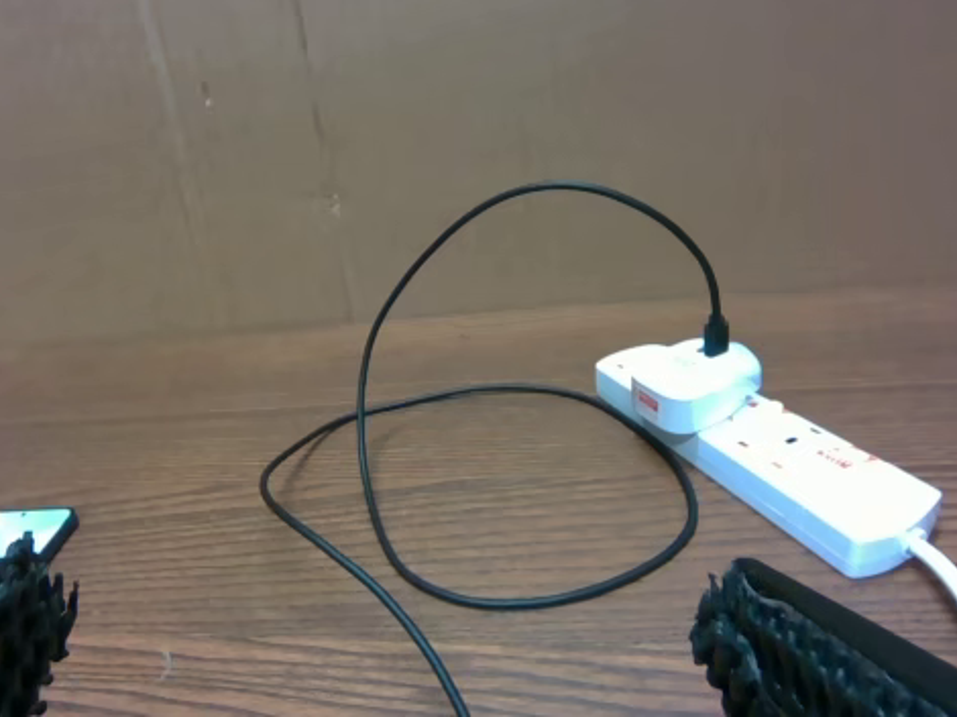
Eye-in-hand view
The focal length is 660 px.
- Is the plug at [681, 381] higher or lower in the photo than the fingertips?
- The plug at [681, 381] is higher in the photo.
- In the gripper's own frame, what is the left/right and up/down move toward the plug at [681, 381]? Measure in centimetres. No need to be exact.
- The in-plane displacement from the gripper axis to the plug at [681, 381] amounts to 16 cm to the right and 10 cm down.
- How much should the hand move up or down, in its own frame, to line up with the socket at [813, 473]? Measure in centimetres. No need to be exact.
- For the arm to point straight at the socket at [813, 473], its up/down shift in the tool frame is 12 cm down.
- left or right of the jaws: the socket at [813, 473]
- Right, that's it.
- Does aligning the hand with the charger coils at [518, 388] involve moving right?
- Yes
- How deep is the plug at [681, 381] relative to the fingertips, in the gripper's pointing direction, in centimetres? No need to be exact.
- Roughly 26 cm ahead of the tips.
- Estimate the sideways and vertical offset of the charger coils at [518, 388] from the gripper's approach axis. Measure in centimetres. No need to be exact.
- Move 9 cm to the right and 16 cm down.
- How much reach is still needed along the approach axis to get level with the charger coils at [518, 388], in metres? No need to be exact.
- 0.37 m.
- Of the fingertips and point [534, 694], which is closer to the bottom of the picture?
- Point [534, 694] is closer to the bottom edge than the fingertips.
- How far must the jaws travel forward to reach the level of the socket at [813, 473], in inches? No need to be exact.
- 8 in from the fingertips.
